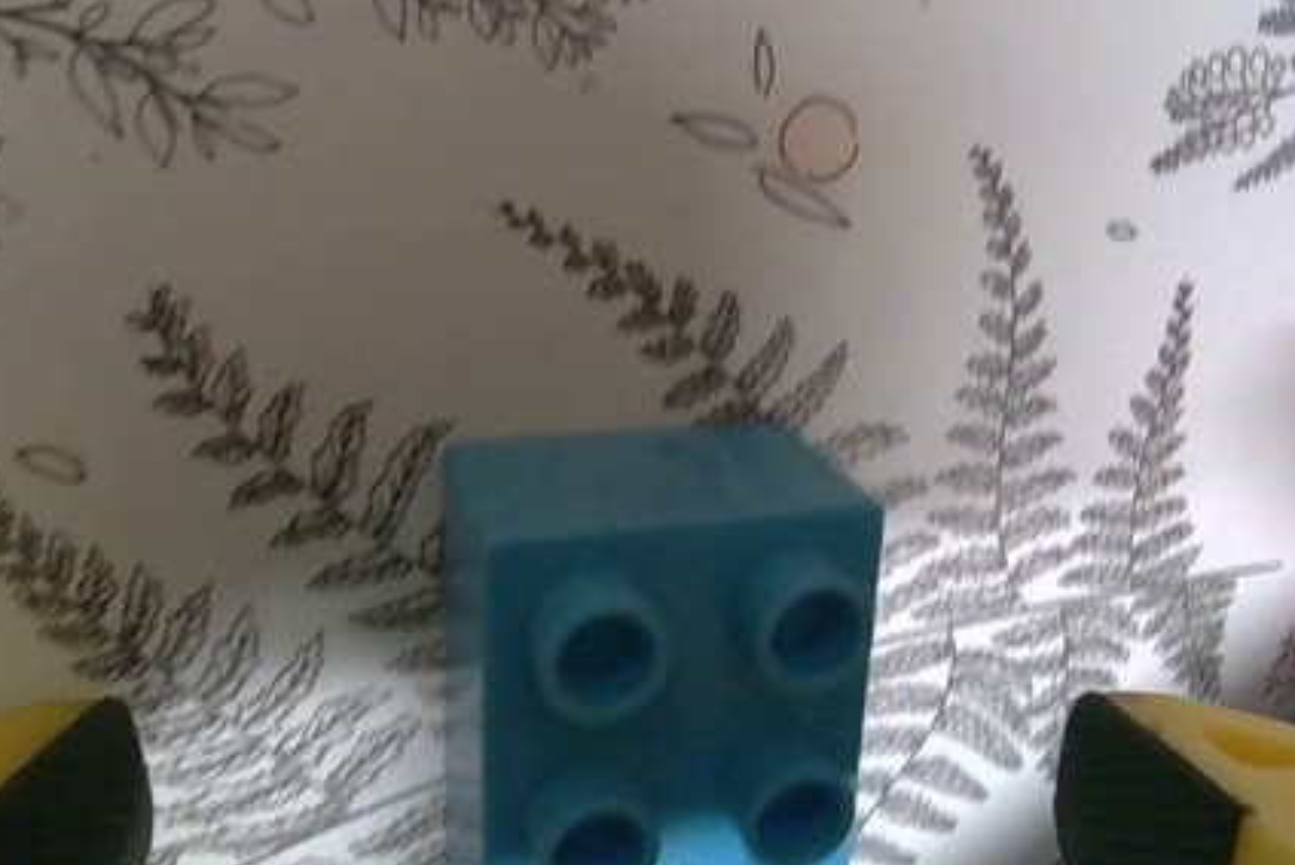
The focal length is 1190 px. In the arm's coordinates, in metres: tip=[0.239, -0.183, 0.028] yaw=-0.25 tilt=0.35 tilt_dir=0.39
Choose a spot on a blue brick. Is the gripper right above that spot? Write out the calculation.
Blue brick: pixel (661, 683)
Spot straight below the gripper: (601, 752)
Gap right in the image: about 0.002 m
Gap up in the image: about 0.009 m
Image right, in the arm's axes = (cos(yaw), sin(yaw)) = (cos(-0.25), sin(-0.25)) = (0.969, -0.247)
Image up, in the arm's axes = (-sin(yaw), cos(yaw)) = (0.247, 0.969)
Move = gap right * image right + gap up * image up = 0.002 * (0.969, -0.247) + 0.009 * (0.247, 0.969) = (0.004, 0.008) m
Target = tip + move = (0.239, -0.183) + (0.004, 0.008) = (0.243, -0.175) m
Distance to move = sqrt(0.004^2 + 0.008^2) = 0.009 m
Lined up (within 0.02 m)? 0.009 < 0.02, so yes
